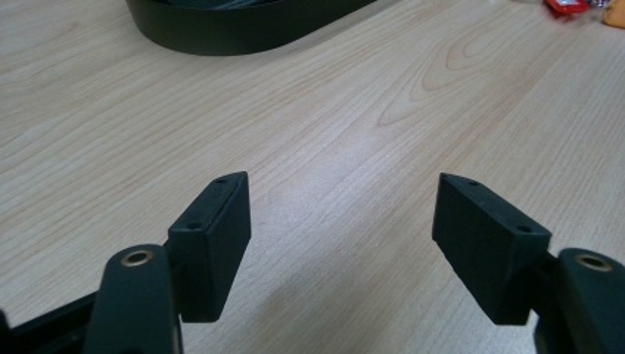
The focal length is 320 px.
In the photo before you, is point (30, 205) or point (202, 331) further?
point (30, 205)

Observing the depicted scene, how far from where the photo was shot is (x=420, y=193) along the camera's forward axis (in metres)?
0.150

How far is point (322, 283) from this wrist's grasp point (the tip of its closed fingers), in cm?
3.6

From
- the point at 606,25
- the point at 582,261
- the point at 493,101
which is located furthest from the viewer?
the point at 606,25

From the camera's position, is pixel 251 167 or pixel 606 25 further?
pixel 606 25

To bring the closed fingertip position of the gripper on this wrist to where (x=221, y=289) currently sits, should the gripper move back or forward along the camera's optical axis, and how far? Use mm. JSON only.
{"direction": "back", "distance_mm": 38}

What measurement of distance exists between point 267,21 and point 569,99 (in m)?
0.192

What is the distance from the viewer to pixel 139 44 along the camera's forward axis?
0.218 m

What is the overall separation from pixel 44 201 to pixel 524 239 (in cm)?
18.1

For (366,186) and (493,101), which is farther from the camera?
(493,101)

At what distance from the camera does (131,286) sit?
0.058m

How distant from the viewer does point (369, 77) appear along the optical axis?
202 mm

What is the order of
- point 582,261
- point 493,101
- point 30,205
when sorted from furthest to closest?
point 493,101 > point 30,205 > point 582,261

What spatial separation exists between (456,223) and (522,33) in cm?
22.6

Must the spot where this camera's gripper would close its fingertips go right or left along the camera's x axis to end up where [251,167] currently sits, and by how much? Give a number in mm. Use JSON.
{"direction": "left", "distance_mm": 40}

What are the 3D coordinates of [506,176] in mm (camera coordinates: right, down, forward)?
(96, -1, 157)

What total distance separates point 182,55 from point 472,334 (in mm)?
222

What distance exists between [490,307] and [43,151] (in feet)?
0.661

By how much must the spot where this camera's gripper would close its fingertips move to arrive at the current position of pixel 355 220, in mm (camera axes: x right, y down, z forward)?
(9, 12, 27)

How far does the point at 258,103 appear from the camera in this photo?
0.185 m

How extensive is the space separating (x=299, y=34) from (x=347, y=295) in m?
0.179

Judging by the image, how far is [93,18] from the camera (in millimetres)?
237

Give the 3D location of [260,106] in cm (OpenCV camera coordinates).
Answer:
(-3.0, -4.0, 18.4)

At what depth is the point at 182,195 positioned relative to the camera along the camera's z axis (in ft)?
0.481

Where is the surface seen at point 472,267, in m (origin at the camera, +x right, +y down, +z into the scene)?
(0.040, 0.023, 0.080)

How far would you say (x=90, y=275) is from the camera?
124 mm

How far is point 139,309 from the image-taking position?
53 millimetres
